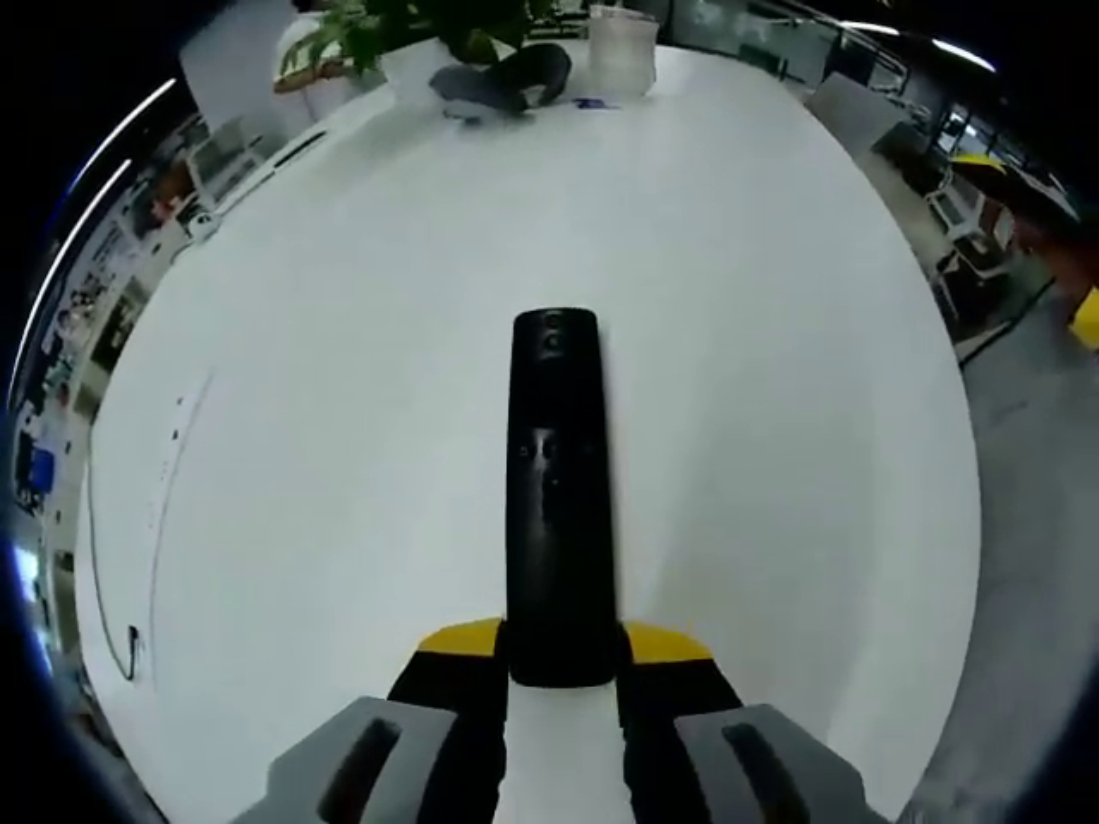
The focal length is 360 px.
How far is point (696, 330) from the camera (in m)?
0.171
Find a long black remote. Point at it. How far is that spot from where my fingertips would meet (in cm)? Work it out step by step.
Where the fingertips would meet: pixel (561, 580), depth ≈ 12.4 cm
Long black remote: pixel (562, 610), depth ≈ 10.9 cm
Ahead = object depth - fingertip depth = 10.9 - 12.4 = -1.5 cm
Right of the fingertips ≈ 0.0 cm
Down from the fingertips ≈ 0.5 cm
Total distance = √(ahead² + right² + down²) = √((-1.5)² + 0.0² + 0.5²) = 1.6 cm
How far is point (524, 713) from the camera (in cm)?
11.5
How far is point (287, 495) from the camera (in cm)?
14.7
